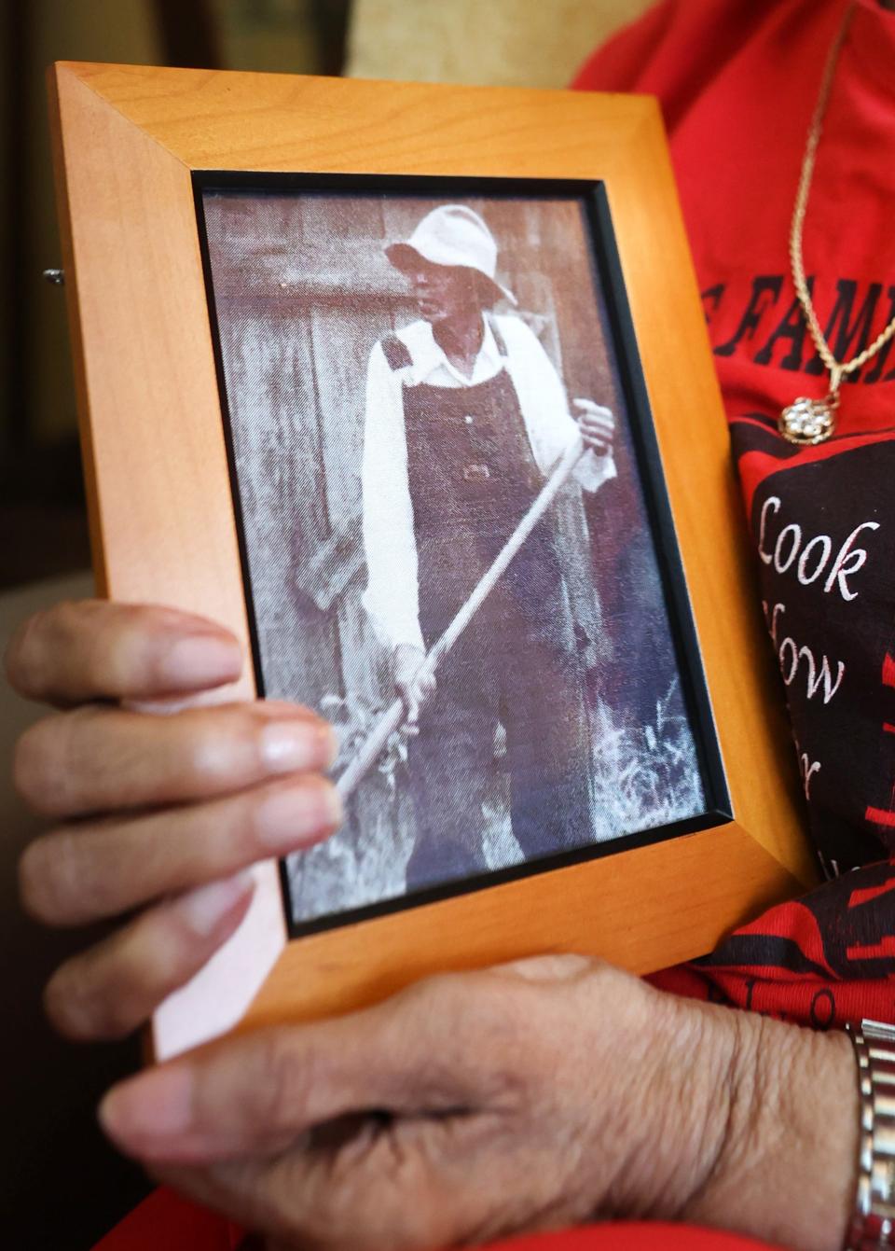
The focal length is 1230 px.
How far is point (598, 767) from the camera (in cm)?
25.3
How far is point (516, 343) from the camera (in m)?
0.267
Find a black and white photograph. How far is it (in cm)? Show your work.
Pixel: (449, 531)
Endpoints: (367, 193), (524, 868)
Size in the image = sqrt((524 - 367)^2 + (868 - 193)^2) = 693 px
True size ≈ 14.0 cm
Distance = focal length * true size / size in the image = 1230 * 14.0 / 693 = 24.8 cm
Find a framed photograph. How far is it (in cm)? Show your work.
Pixel: (433, 514)
Endpoints: (268, 79), (606, 957)
Size in the image = sqrt((606 - 268)^2 + (957 - 79)^2) = 941 px
True size ≈ 19.0 cm
Distance = focal length * true size / size in the image = 1230 * 19.0 / 941 = 24.8 cm
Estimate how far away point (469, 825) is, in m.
0.240
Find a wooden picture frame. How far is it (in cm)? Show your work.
Pixel: (200, 536)
Endpoints: (230, 79), (627, 965)
Size in the image = sqrt((627 - 230)^2 + (965 - 79)^2) = 971 px
True size ≈ 19.4 cm
Distance = focal length * true size / size in the image = 1230 * 19.4 / 971 = 24.6 cm
